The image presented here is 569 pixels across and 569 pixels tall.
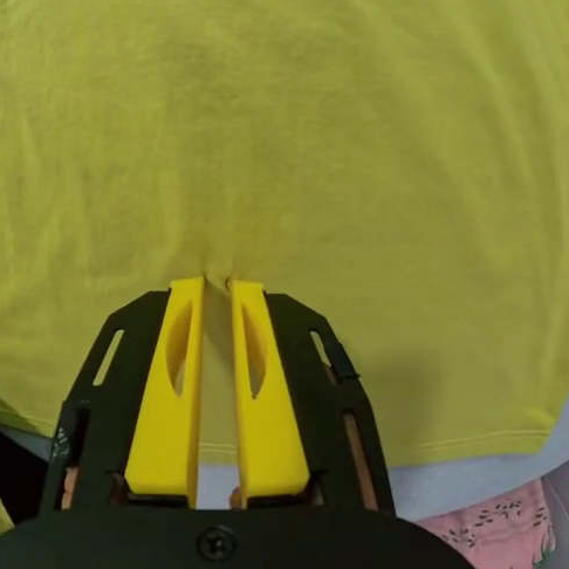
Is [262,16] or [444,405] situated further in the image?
[444,405]

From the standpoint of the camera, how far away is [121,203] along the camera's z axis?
0.707 feet

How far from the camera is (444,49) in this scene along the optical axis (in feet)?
0.595

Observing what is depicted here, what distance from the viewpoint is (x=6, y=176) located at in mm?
201

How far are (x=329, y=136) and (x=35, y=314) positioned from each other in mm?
298

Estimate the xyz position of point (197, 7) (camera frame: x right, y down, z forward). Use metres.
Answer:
(-0.049, -0.186, 0.167)

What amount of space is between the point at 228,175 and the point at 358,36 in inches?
5.11

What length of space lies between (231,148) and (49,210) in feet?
0.512

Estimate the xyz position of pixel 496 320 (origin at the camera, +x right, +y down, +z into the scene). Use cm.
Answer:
(18.6, 2.8, 25.4)

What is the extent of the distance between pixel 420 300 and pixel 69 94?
0.309 m

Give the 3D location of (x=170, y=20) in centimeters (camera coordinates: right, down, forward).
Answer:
(-6.8, -18.0, 17.0)

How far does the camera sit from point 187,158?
8.13 inches

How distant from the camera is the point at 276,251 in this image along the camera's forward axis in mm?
232

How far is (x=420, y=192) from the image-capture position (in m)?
0.217

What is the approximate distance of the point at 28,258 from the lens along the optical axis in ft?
0.751

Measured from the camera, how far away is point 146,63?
0.591 ft

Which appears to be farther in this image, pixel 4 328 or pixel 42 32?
pixel 4 328

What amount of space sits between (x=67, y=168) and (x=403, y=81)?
24.9 cm

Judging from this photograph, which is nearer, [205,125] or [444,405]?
[205,125]

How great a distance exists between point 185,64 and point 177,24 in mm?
32

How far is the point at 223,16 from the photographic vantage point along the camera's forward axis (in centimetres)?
17.1
